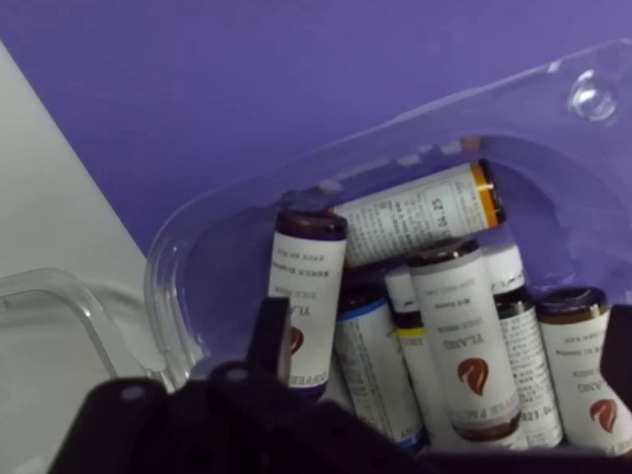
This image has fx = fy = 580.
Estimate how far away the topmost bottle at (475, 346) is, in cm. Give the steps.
Physical span ≈ 2.3 cm
Edge pixels: (432, 357), (504, 340)
Span in the image = √((504 − 432)² + (357 − 340)²) = 74 px
Depth = focal length × physical span ÷ span in the image = 580 × 2.3 ÷ 74 = 18.0 cm
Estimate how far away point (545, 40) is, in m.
0.202
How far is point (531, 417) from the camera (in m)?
0.204
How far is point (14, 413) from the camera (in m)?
0.274
